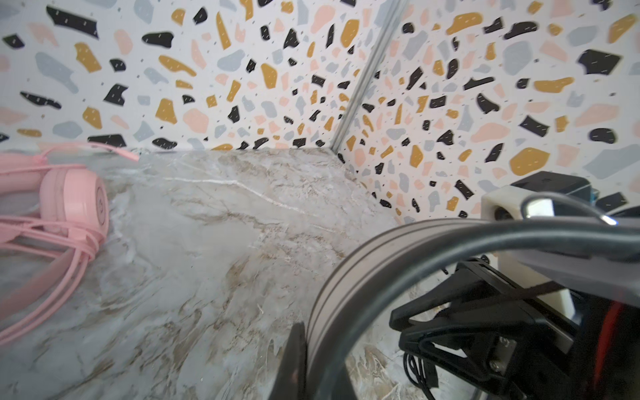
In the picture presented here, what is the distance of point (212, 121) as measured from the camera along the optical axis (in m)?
0.57

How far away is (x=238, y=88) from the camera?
1.794 feet

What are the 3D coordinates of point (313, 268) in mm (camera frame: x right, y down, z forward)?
(-5, 110, 457)

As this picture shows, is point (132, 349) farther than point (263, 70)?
No

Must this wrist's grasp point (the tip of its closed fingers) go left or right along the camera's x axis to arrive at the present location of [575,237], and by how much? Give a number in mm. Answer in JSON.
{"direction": "right", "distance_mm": 75}

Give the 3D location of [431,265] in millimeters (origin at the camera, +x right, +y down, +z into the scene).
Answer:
(32, 14, 61)

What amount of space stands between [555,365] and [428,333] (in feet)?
0.24

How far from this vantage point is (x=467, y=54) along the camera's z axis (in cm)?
56.1

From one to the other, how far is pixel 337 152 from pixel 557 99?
0.60 meters

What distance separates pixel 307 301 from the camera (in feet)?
1.32

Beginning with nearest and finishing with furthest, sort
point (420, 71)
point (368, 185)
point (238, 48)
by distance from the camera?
point (238, 48) → point (420, 71) → point (368, 185)

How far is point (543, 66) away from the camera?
476 mm

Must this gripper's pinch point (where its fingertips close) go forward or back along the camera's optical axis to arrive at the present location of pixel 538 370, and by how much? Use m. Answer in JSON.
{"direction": "forward", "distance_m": 0.054}

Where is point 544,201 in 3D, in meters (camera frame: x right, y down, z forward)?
(0.132, -0.005, 0.130)

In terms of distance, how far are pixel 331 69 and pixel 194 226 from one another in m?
0.55

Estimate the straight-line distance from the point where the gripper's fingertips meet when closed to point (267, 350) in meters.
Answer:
0.28

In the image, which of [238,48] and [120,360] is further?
[238,48]

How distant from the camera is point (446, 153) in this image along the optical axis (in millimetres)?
629

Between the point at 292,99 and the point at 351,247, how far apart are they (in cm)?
43.2

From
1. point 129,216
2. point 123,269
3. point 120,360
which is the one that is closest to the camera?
point 120,360

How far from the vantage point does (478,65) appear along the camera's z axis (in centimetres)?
54.9

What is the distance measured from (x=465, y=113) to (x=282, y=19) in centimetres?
49.9

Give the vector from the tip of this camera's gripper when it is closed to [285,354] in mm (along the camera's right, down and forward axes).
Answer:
(-9, -6, -20)

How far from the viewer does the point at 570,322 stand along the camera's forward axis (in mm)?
143

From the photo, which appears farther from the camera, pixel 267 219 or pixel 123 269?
pixel 267 219

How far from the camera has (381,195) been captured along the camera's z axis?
0.80 meters

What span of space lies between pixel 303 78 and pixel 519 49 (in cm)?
50.2
